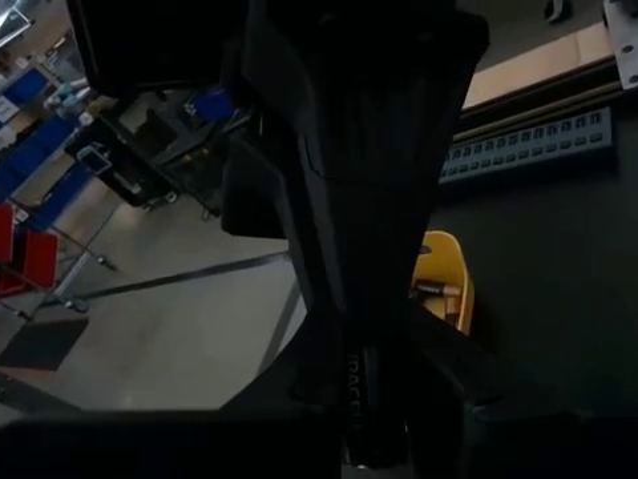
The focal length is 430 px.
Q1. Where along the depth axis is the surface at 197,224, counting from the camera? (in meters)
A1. ~3.23 m.

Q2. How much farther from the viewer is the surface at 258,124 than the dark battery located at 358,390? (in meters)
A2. ~0.06 m.

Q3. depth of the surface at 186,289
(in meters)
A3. ~2.67 m.

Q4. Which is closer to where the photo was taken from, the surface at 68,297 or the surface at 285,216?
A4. The surface at 285,216.

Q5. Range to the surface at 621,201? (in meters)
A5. ~0.33 m.

